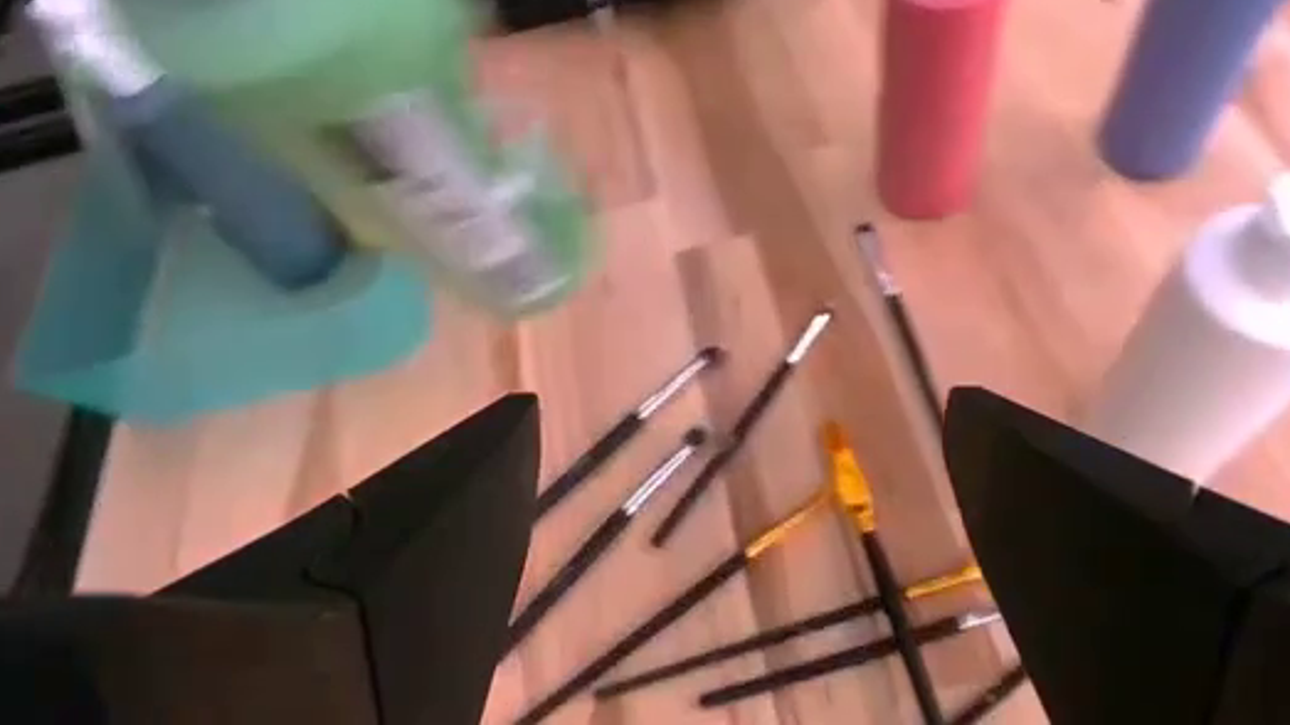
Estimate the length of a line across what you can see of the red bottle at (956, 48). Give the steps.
True span: about 4.8 cm
Edges: (880, 43), (999, 51)
Apparent span = sqrt((999 - 880)^2 + (51 - 43)^2) = 119 px
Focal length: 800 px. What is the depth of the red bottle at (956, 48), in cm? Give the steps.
Depth = focal length * true span / apparent span = 800 * 4.8 / 119 = 32.3 cm
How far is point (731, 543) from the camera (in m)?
0.340
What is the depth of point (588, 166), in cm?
47.8
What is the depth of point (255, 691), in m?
0.046
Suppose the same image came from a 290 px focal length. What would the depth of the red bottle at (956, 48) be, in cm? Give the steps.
Depth = focal length * true span / apparent span = 290 * 4.8 / 119 = 11.7 cm
